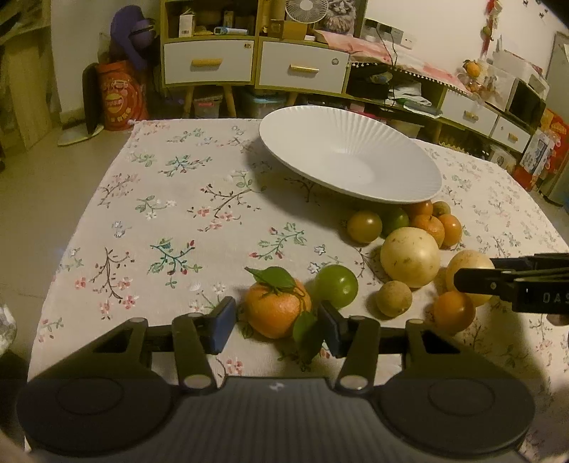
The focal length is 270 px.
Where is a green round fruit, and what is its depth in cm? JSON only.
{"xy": [334, 282], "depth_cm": 16.3}
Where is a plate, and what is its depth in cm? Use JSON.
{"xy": [350, 153], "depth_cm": 31.9}
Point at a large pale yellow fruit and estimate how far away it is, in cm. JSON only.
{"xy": [409, 256], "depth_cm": 17.7}
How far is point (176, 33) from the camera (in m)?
0.77
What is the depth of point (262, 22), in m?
0.81
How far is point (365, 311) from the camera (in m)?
0.17
